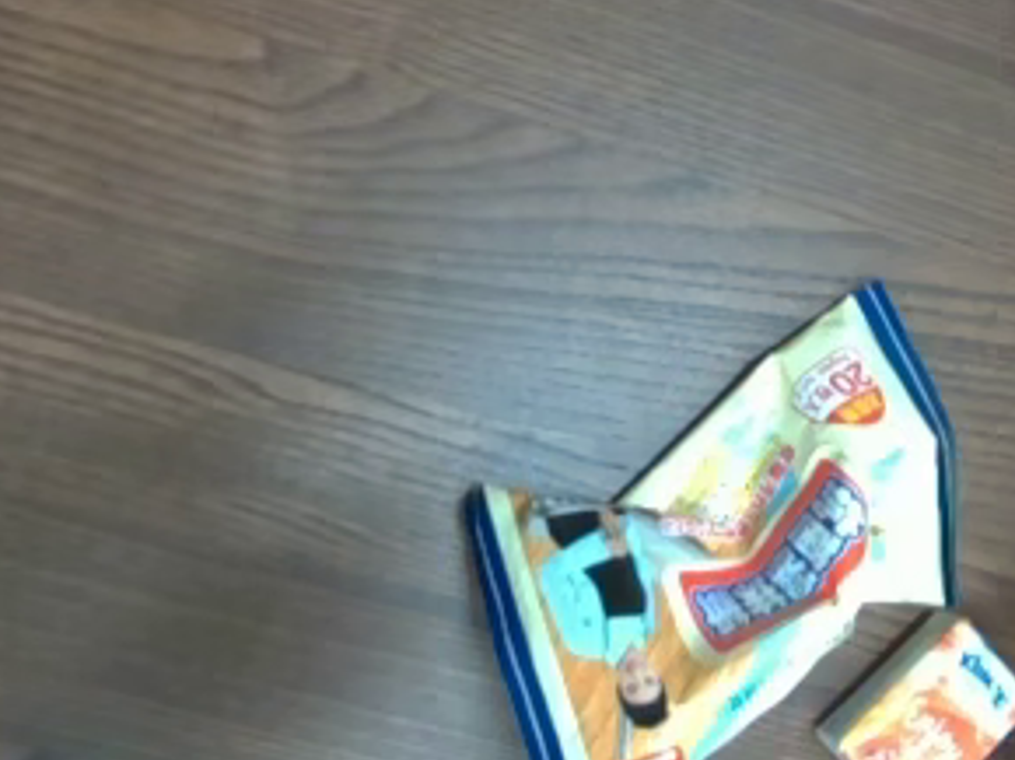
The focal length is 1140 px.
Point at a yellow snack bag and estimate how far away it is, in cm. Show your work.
Location: (677, 593)
Edge pixels: (510, 687), (952, 453)
Size in pixels = sqrt((952 - 510)^2 + (687 - 453)^2) = 500 px
Real size ≈ 19.9 cm
Depth = focal length * real size / size in pixels = 1140 * 19.9 / 500 = 45.4 cm
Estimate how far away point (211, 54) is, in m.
0.443
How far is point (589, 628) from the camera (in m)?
0.404
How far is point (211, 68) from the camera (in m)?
0.443
